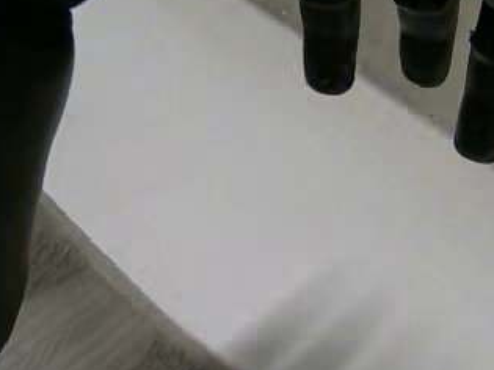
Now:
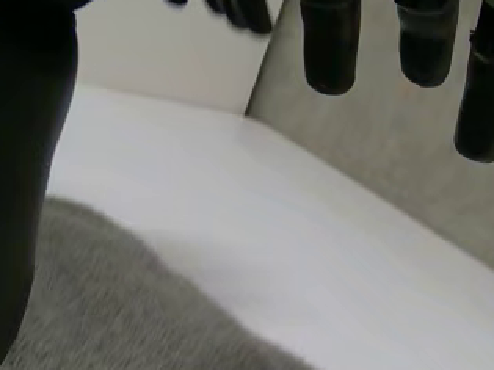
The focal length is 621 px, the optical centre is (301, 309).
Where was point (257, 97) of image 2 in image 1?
out of view
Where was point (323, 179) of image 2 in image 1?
out of view
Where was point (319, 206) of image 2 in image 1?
out of view
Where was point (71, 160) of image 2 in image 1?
out of view
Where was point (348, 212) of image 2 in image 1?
out of view
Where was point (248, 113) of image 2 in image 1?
out of view
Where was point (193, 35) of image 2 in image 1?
out of view
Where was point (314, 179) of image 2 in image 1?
out of view
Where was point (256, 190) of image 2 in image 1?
out of view
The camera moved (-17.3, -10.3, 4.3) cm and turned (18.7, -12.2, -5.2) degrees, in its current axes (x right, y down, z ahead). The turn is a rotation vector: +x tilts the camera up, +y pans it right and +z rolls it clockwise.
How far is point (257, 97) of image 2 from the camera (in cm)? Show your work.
In image 1: out of view, so can't triangulate
Depth ≈ 98.1 cm
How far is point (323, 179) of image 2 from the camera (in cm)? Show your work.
In image 1: out of view, so can't triangulate
Depth ≈ 79.9 cm
